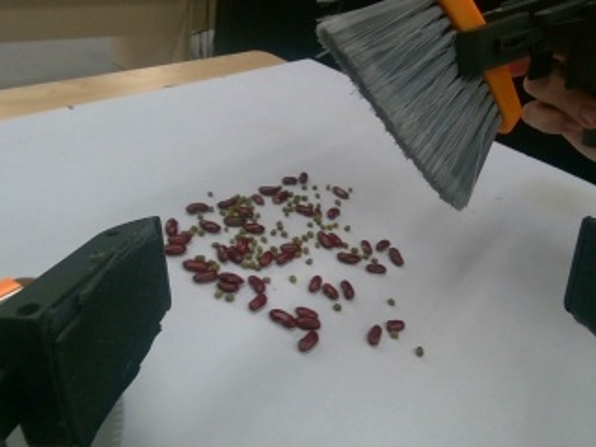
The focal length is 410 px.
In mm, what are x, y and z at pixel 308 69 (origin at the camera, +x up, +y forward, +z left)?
(240, 630, -17)

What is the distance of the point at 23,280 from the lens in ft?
0.750

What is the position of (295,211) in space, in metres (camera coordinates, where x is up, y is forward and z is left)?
(0.010, 0.337, 0.002)

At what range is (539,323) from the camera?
0.283 metres

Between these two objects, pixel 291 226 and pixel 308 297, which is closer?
pixel 308 297

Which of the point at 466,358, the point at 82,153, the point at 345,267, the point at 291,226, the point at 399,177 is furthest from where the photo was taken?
the point at 399,177

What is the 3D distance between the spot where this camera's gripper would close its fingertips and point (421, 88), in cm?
13.7

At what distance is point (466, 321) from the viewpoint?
274 millimetres

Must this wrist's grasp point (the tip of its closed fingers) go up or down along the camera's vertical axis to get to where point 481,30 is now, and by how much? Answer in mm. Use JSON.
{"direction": "up", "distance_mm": 103}

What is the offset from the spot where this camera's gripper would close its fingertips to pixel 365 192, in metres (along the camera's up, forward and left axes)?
(0.031, 0.269, -0.048)

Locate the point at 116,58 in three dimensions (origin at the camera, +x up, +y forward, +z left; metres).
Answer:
(0.637, 1.600, 0.698)

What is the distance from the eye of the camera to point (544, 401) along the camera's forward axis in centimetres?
23.2

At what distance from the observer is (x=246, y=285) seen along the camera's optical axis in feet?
0.871

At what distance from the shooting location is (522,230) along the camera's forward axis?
38.0 centimetres

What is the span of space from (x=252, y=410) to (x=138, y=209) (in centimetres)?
17.3

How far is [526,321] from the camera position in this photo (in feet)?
0.927

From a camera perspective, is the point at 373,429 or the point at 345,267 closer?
the point at 373,429

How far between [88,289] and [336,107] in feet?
1.654

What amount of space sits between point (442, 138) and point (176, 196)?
0.673 feet

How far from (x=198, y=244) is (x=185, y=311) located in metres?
0.059

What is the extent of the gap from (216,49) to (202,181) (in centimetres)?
138.7

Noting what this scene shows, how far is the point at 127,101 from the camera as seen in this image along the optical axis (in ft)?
1.429

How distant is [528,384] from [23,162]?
0.391 m

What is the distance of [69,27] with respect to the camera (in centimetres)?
142.3

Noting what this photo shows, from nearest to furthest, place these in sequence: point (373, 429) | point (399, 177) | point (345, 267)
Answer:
1. point (373, 429)
2. point (345, 267)
3. point (399, 177)

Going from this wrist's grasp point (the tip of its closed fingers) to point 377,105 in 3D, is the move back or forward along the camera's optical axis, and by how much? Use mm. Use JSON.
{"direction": "forward", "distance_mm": 97}

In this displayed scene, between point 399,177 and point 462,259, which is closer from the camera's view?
point 462,259
